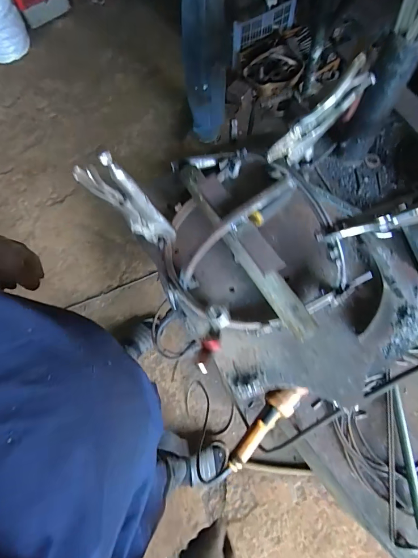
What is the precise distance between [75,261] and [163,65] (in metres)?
1.169

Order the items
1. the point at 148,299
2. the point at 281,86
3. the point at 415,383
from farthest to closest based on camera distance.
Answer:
the point at 281,86, the point at 148,299, the point at 415,383

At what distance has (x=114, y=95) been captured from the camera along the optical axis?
1763 millimetres

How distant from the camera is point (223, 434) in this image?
1.127 m

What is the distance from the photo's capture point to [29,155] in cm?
153.4

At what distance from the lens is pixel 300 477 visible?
43.11 inches

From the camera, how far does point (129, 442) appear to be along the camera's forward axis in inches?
11.99

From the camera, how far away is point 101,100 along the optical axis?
1.767m

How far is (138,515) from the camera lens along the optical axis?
1.297ft

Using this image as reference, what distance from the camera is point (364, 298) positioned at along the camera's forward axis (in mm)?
456

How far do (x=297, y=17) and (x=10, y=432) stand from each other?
220.1cm

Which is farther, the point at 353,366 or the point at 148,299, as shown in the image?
the point at 148,299

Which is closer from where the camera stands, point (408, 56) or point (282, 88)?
point (408, 56)

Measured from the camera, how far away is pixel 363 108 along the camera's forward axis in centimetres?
46.3

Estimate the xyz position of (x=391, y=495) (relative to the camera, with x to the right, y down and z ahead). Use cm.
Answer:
(32.6, 38.0, 60.7)

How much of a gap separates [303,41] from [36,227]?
63.43 inches

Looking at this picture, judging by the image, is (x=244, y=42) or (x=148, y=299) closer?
(x=148, y=299)

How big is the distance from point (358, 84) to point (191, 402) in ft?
3.485

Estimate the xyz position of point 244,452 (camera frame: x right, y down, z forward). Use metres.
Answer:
(0.068, 0.312, 0.632)

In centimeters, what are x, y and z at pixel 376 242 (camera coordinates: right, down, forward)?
(24.8, -5.6, 47.3)

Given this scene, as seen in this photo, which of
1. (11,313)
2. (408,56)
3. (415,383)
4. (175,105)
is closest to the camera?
(11,313)

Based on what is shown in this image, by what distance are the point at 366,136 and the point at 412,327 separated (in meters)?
0.296

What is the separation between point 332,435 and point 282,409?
0.418ft
